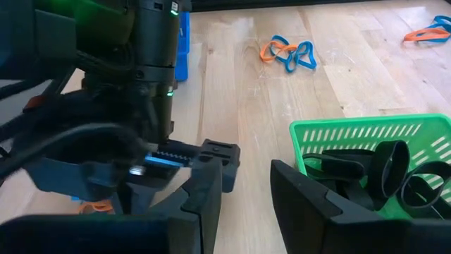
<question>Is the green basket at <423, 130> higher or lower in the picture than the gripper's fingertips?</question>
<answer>higher</answer>
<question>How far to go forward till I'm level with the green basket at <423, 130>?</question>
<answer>about 11.5 cm</answer>
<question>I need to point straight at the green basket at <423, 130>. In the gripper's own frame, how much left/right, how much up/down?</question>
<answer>right: 18.5 cm; down: 2.5 cm</answer>
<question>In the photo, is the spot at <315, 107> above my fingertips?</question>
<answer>yes</answer>
